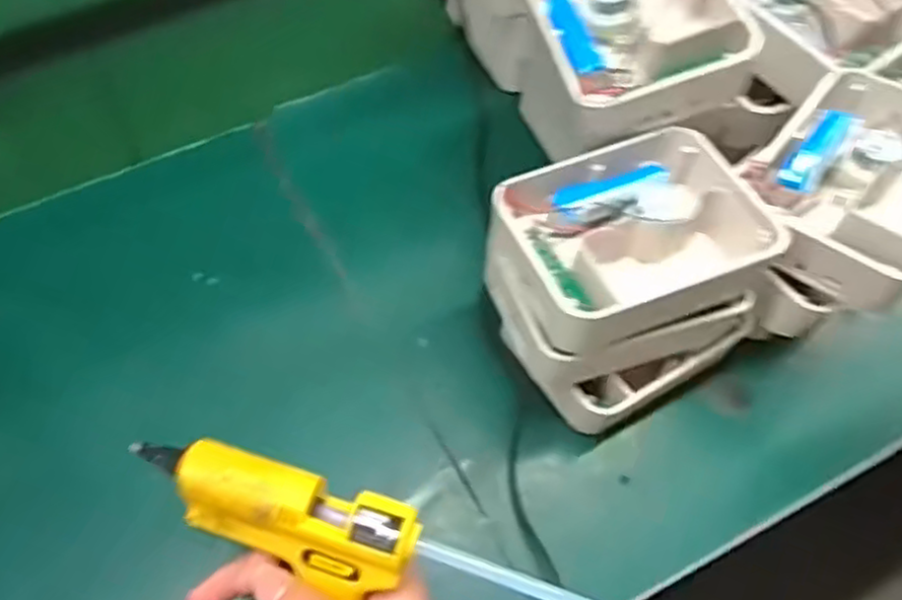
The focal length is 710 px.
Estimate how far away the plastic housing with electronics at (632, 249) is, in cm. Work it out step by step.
Edges: (491, 272), (744, 183)
True size ~ 15.0 cm
Apparent size = sqrt((744 - 491)**2 + (272 - 183)**2) = 268 px
Distance = focal length * true size / apparent size = 710 * 15.0 / 268 = 39.7 cm
